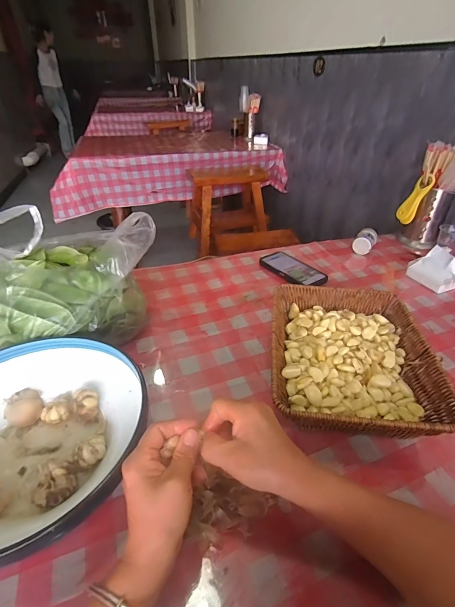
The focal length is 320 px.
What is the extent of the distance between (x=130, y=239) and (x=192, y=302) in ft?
0.585

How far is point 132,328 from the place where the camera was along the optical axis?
22.11 inches

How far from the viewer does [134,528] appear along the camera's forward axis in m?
0.272

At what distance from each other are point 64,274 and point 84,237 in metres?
0.149

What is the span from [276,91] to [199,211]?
0.849m

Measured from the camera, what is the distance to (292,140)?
5.846ft

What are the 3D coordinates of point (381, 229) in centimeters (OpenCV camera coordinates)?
(60.0, -28.8, 123.8)

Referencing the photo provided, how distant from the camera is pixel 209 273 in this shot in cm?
78.5

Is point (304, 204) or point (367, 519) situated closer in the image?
point (367, 519)

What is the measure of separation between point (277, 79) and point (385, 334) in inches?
74.45

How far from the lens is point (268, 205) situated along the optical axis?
2327 millimetres

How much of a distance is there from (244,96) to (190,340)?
1.964m

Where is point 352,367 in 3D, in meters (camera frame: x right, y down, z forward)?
(0.188, 0.097, 0.476)

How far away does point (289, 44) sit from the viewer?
167.6cm

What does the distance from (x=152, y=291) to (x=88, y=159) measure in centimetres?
136.8

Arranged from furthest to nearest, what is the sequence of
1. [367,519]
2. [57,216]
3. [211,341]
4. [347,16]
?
[57,216]
[347,16]
[211,341]
[367,519]

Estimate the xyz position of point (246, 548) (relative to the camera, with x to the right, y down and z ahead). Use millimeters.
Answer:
(20, 253, 330)

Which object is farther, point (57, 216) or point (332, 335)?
point (57, 216)

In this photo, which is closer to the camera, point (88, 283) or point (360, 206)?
point (88, 283)

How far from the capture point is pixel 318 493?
0.916 ft

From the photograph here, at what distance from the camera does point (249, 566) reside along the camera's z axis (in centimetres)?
31.9

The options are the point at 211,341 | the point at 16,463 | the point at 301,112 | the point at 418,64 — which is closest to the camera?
the point at 16,463

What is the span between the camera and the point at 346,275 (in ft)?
2.659
